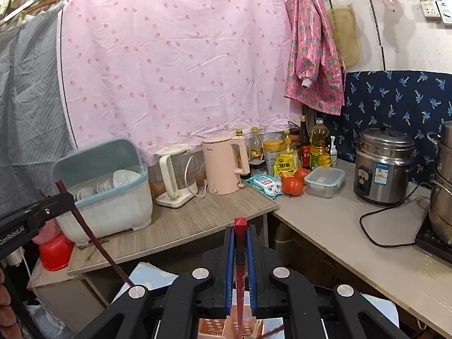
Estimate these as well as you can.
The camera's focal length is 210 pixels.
The span of the pink kettle at pixel (224, 172) from edge to edge is 182 mm.
From where the picture was taken, the pink kettle at pixel (224, 172) is about 843 mm away.
From the viewpoint of this photo, the rice cooker at pixel (384, 151) is 587 mm away.
